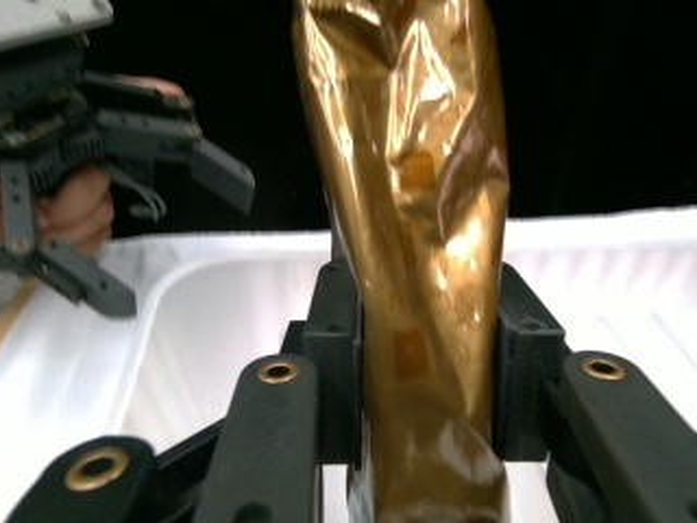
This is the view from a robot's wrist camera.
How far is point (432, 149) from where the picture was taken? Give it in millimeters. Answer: about 78 millimeters
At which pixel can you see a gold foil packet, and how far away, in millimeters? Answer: (408, 219), 79 millimeters
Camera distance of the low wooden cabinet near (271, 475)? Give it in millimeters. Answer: not found
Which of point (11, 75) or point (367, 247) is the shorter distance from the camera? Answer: point (367, 247)
